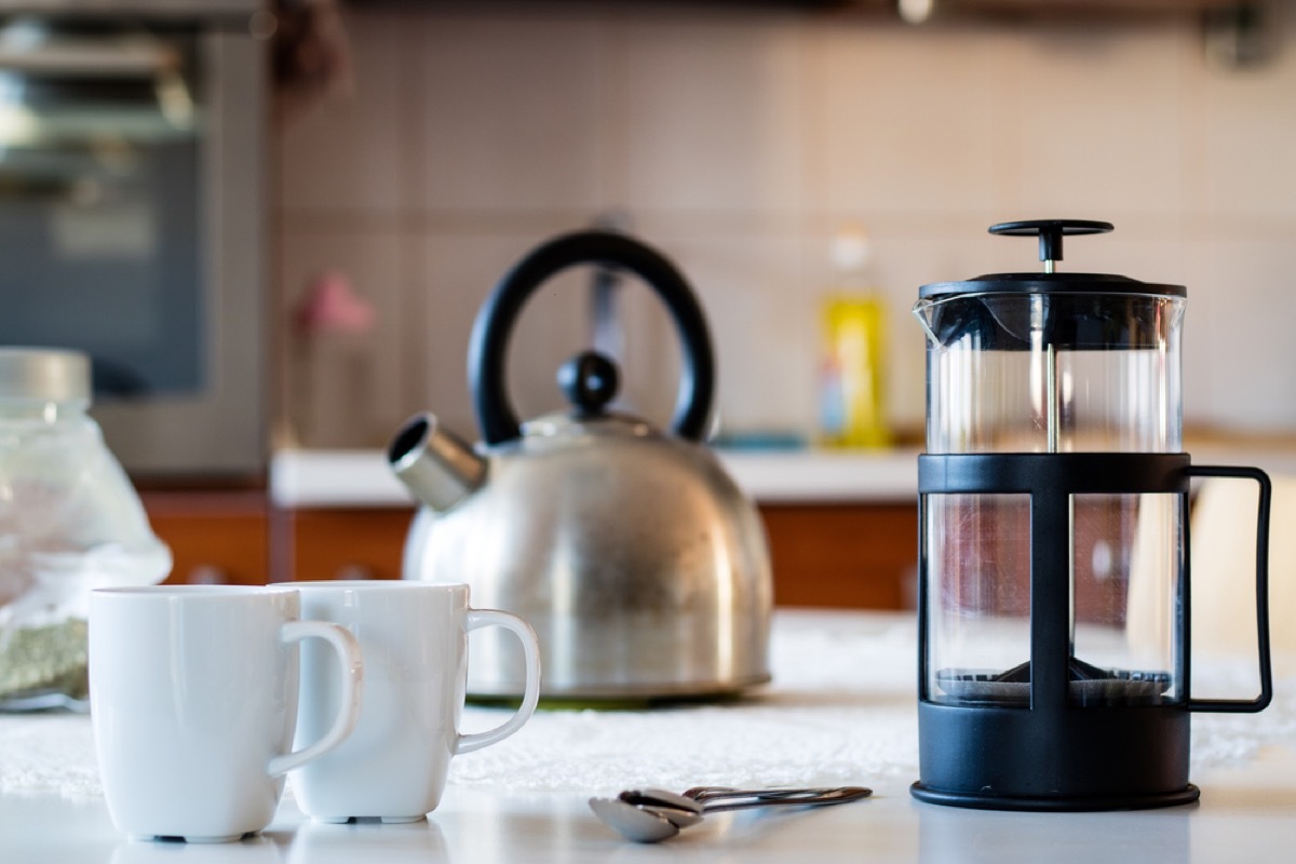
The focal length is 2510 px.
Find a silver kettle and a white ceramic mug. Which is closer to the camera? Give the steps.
Silver kettle: pixel (594, 514), depth ≈ 129.9 cm
White ceramic mug: pixel (203, 705), depth ≈ 88.9 cm
Comparison: 88.9 < 129.9
Answer: white ceramic mug
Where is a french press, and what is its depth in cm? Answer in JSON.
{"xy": [1056, 540], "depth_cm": 94.9}
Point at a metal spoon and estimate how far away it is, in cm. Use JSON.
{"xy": [693, 805], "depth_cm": 92.3}
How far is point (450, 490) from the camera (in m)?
1.327
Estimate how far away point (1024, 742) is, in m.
0.947
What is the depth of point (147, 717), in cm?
89.2
